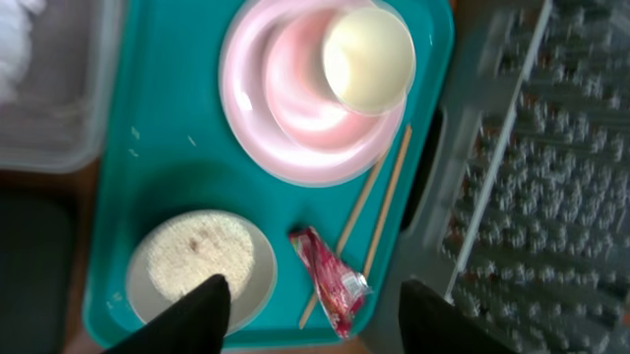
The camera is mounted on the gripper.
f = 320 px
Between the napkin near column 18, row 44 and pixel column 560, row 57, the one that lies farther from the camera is pixel column 560, row 57.
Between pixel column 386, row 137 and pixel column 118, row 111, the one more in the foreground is pixel column 118, row 111.
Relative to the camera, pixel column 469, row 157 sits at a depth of 33 cm.
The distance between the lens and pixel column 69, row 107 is 24 cm.
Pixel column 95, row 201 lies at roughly 27 cm from the camera.
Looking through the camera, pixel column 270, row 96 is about 28 cm away.
